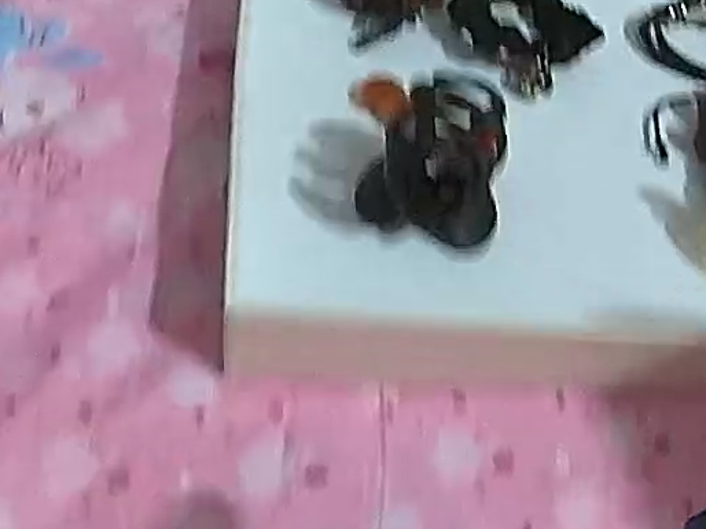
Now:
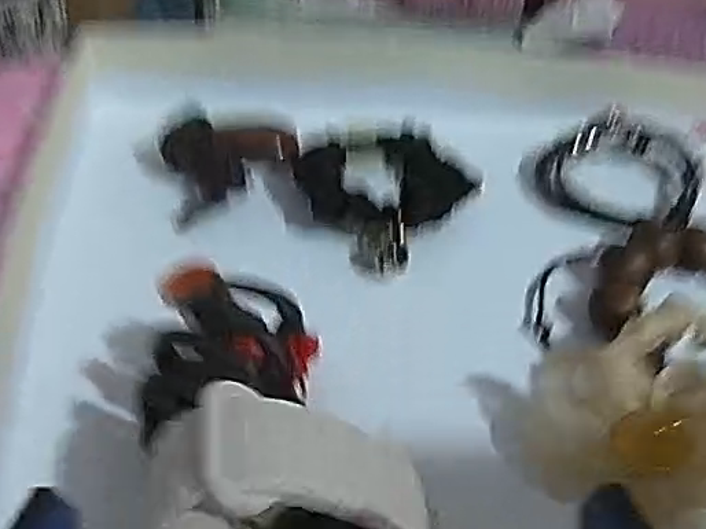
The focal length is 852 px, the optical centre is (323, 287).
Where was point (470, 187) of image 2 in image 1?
[597, 34]
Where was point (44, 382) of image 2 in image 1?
[263, 163]
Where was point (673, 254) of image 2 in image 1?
out of view
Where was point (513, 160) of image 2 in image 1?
[619, 19]
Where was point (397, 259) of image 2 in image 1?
[543, 85]
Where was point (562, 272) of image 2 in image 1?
[668, 111]
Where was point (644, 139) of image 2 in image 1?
out of view
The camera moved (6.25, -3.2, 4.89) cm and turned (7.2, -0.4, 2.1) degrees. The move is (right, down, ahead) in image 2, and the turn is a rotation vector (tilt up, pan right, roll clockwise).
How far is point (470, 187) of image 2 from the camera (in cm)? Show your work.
In image 1: (597, 34)
Lens distortion: too large to triangulate
Depth ≈ 30.2 cm
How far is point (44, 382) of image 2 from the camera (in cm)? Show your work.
In image 1: (263, 163)
Lens distortion: too large to triangulate
Depth ≈ 24.1 cm
